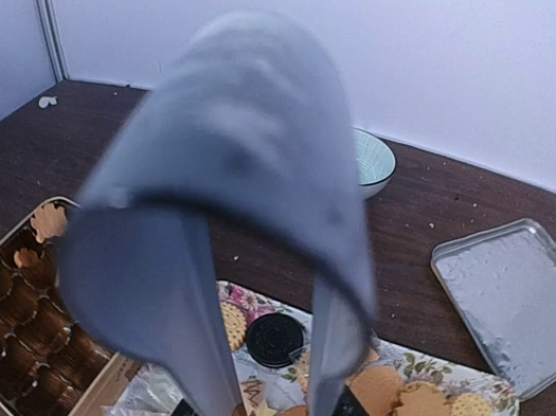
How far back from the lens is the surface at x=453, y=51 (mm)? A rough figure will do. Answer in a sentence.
In camera coordinates, the surface at x=453, y=51 has a depth of 425 mm.
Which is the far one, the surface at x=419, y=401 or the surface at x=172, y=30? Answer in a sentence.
As for the surface at x=419, y=401 and the surface at x=172, y=30, the farther away is the surface at x=172, y=30.
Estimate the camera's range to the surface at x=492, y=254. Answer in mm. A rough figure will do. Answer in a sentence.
The scene depth at the surface at x=492, y=254 is 357 mm.
